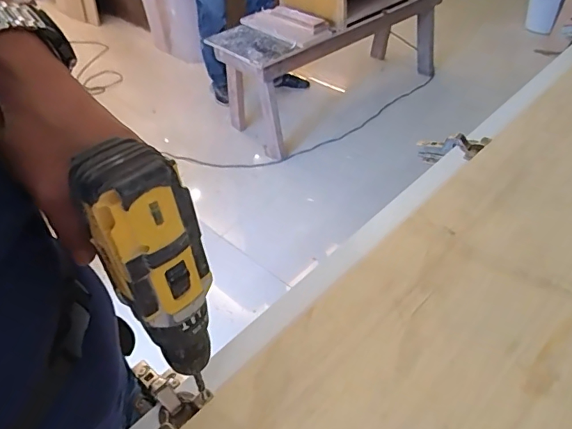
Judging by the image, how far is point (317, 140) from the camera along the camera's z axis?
2138 millimetres

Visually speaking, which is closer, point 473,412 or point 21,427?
point 21,427

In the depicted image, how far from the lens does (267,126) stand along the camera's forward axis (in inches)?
78.02

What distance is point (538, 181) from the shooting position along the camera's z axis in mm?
555

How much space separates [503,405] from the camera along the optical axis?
1.183 feet

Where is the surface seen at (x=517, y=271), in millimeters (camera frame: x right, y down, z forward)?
(232, 57, 454)

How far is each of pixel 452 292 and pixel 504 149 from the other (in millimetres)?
260

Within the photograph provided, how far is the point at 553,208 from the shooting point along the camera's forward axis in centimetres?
51.9

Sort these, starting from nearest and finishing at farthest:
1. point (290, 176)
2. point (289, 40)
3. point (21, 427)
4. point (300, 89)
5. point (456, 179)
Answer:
point (21, 427) → point (456, 179) → point (289, 40) → point (290, 176) → point (300, 89)

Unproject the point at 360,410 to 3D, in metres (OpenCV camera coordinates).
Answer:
(0.060, 0.159, 0.364)

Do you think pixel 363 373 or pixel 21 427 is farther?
pixel 363 373

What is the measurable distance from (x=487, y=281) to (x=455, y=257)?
0.042m

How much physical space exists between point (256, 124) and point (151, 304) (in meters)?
1.908

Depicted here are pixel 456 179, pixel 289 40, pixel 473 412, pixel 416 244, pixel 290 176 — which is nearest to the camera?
pixel 473 412

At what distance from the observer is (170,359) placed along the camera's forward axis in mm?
335

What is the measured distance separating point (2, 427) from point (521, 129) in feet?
2.191

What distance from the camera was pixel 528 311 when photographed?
42.2cm

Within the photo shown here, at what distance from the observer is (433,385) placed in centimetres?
37.7

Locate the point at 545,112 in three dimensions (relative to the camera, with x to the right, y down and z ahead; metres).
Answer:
(0.384, -0.151, 0.677)

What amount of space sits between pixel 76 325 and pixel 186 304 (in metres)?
0.074

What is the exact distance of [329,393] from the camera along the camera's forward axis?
37.8cm

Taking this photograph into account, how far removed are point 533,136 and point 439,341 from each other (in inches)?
14.36

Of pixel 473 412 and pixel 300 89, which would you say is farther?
pixel 300 89
